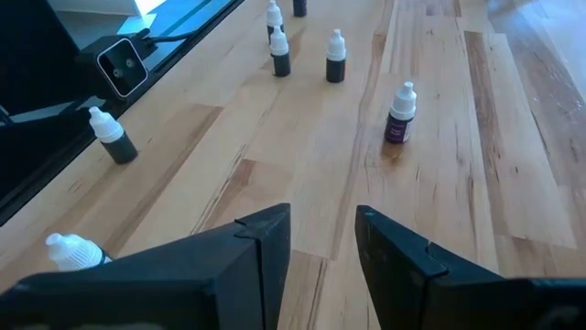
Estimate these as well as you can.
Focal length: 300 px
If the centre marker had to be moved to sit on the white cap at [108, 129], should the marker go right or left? Left
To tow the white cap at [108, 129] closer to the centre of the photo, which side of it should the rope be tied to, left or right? Right
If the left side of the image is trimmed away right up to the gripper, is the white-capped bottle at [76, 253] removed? Yes
